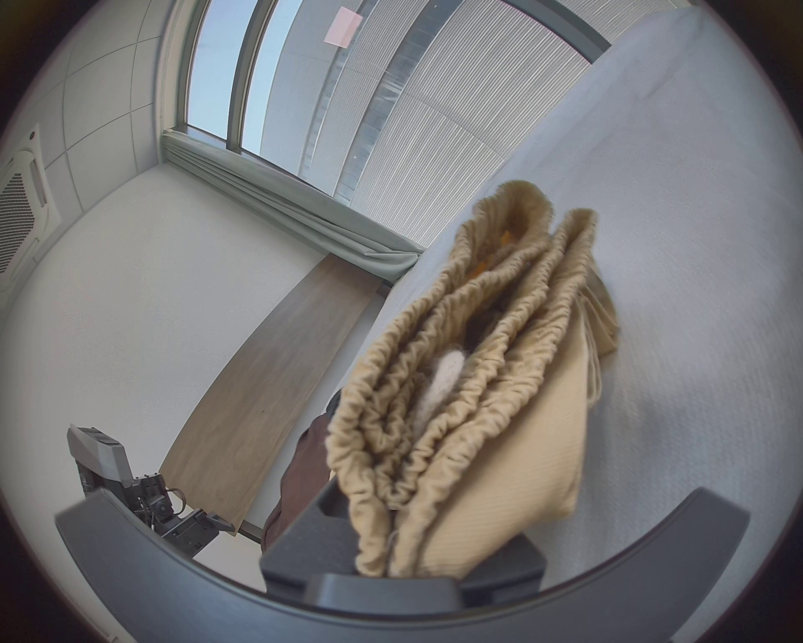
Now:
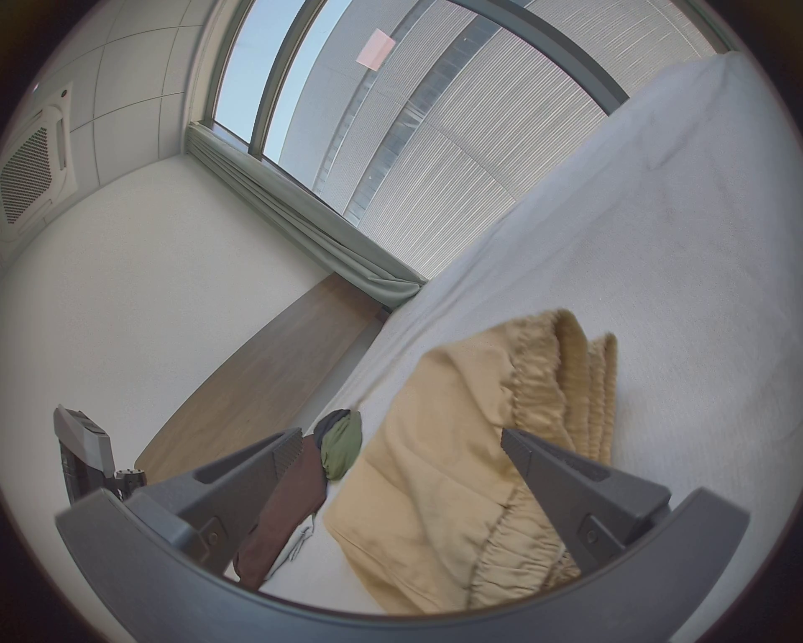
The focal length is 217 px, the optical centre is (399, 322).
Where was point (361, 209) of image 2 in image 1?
[350, 189]
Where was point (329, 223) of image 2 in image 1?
[320, 206]
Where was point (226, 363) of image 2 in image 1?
[234, 357]
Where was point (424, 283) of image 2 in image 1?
[422, 251]
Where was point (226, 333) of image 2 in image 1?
[230, 329]
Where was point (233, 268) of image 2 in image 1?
[230, 264]
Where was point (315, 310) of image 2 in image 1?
[316, 295]
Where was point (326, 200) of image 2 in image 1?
[314, 184]
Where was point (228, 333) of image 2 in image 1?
[233, 328]
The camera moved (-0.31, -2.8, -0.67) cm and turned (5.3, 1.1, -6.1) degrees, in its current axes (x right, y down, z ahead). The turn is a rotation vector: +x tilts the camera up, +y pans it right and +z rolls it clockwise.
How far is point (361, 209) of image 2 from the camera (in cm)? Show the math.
In image 1: (350, 189)
Lens distortion: too large to triangulate
Estimated depth ~ 115.3 cm
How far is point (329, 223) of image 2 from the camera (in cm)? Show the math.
In image 1: (320, 206)
Lens distortion: too large to triangulate
Estimated depth ~ 113.7 cm
